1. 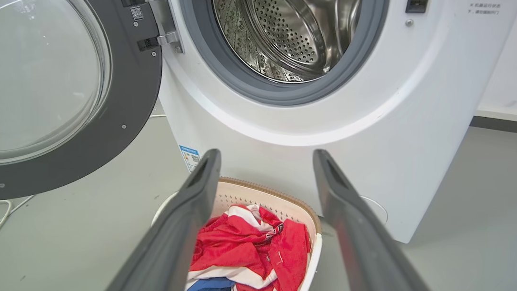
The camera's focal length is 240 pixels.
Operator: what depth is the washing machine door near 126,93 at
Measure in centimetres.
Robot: Close to 44.8 cm.
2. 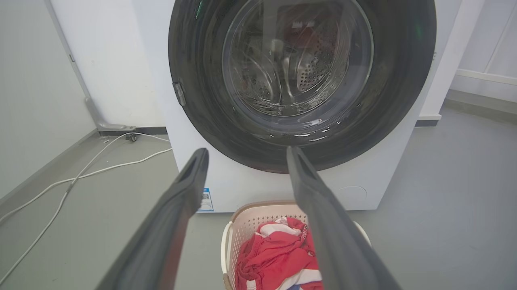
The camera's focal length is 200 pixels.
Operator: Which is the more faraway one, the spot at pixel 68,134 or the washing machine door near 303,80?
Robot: The spot at pixel 68,134 is deeper.
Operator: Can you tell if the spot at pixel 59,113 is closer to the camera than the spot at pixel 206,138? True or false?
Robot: False.
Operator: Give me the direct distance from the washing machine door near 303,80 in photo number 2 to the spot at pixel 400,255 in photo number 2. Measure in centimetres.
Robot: Just about 55.8 cm.
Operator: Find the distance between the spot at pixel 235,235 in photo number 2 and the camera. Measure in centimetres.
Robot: The depth is 50.3 cm.
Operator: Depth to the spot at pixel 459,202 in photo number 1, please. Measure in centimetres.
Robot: It's about 59.1 cm away.
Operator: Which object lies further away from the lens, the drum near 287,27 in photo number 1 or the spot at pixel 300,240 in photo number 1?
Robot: The drum near 287,27 in photo number 1, I'd say.
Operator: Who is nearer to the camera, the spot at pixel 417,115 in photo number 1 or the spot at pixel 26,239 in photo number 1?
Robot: The nearer one is the spot at pixel 417,115 in photo number 1.
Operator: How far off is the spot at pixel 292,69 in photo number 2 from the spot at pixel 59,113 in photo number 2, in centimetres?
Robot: Just about 110.5 cm.
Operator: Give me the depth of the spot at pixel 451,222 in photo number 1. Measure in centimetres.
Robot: Maybe 55.2 cm.
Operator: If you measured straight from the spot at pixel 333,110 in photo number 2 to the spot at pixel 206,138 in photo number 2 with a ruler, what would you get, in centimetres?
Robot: Straight line: 31.0 cm.
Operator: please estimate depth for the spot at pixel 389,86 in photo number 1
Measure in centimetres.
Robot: The depth is 33.8 cm.
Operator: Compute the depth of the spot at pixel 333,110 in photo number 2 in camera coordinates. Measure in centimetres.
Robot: Approximately 47.6 cm.
